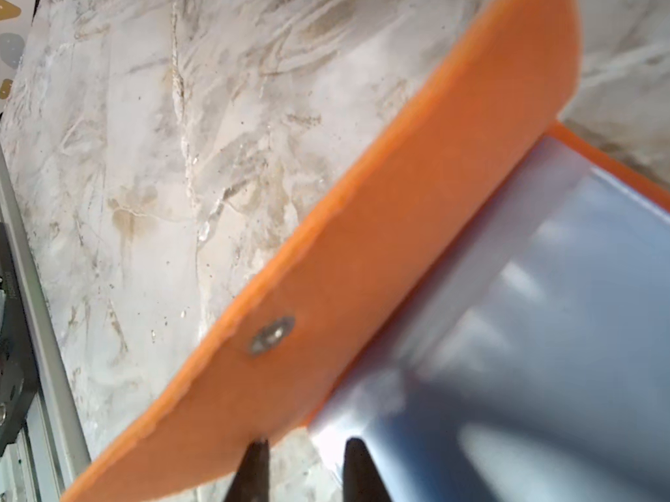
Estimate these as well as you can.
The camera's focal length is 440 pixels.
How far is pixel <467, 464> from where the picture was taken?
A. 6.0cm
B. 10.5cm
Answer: B
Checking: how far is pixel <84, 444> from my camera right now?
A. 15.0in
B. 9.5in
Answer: B
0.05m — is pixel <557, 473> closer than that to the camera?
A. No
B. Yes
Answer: A
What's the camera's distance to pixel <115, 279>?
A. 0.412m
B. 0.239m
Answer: B
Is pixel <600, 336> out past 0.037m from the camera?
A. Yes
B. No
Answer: A
